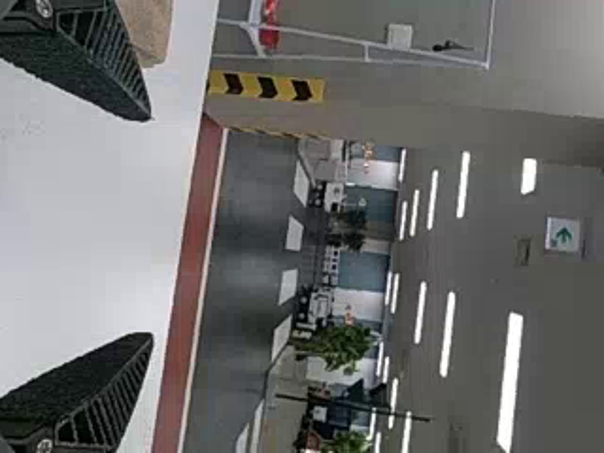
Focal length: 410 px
What's the depth of point (199, 285) in this frame?
Approximately 3.0 meters.
Which is further off, point (370, 302) or point (512, 421)?
Point (370, 302).
Which is at less depth: point (459, 261) or point (8, 138)?
Point (8, 138).
What is the distance between point (51, 133) and point (459, 261), measured point to point?
Approximately 6.7 meters.
Point (51, 133) vs point (246, 429), which is nearer the lens?
Point (51, 133).
